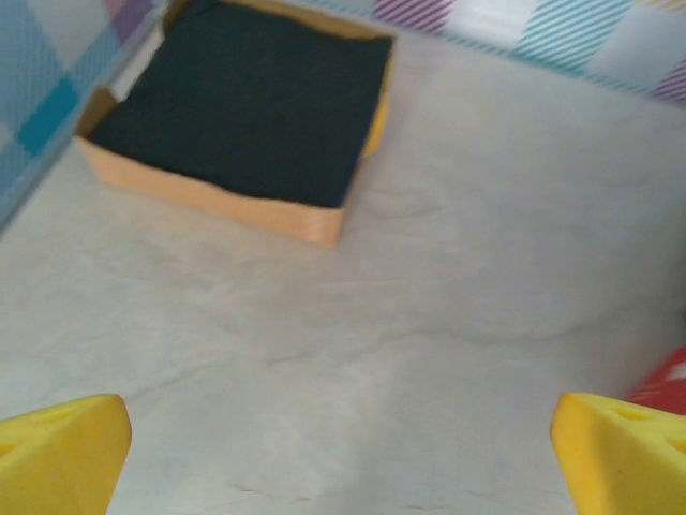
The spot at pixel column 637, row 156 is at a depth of 437 millimeters.
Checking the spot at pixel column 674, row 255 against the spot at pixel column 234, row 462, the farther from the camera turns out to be the spot at pixel column 674, row 255.
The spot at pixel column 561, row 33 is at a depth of 473 millimeters.
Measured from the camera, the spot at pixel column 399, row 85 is 444 millimeters away.
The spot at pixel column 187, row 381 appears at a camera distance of 287 millimeters.
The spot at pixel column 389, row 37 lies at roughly 385 millimeters from the camera.
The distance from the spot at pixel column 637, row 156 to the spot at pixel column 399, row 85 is 260 millimeters.
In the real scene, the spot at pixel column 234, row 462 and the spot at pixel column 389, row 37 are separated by 373 millimeters, point to point.
